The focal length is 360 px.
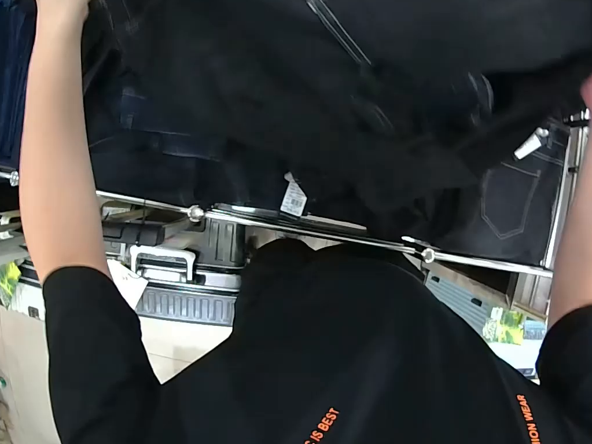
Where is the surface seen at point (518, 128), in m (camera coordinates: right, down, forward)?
(0.257, -0.116, 0.352)

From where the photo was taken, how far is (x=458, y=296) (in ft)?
3.499

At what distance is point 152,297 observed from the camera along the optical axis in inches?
31.24

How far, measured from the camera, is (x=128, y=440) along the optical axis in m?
0.172

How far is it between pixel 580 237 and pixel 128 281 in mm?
844

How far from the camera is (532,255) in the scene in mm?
657

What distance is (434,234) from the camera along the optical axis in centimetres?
62.6

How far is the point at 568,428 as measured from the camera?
0.576ft

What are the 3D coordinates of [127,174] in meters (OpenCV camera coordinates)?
(-0.289, -0.081, 0.555)

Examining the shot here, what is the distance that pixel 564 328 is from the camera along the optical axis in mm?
287

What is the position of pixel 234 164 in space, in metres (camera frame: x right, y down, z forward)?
(-0.101, -0.092, 0.566)

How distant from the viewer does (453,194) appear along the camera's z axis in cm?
61.9

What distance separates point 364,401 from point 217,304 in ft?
2.102

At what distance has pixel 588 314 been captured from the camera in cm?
25.7

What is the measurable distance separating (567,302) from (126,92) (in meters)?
0.693
